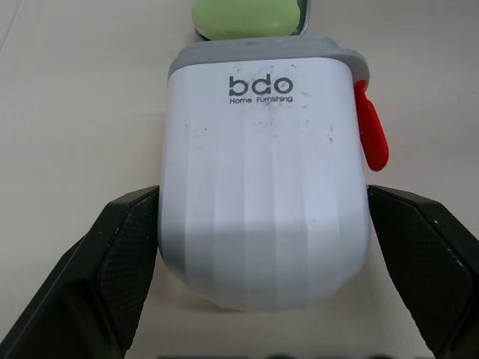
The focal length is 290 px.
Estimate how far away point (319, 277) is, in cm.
7.6
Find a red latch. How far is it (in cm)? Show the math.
Location: (373, 138)
Edges: (357, 82), (381, 169)
Apparent span = sqrt((381 - 357)^2 + (169 - 82)^2) = 90 px
True span: about 3.2 cm
Depth = focal length * true span / apparent span = 290 * 3.2 / 90 = 10.3 cm
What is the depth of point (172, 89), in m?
0.095
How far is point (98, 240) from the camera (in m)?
0.064
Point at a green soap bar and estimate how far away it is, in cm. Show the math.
Location: (218, 19)
Edges: (193, 19), (299, 19)
Apparent span = 299 - 193 = 106 px
True span: about 5.0 cm
Depth = focal length * true span / apparent span = 290 * 5.0 / 106 = 13.7 cm
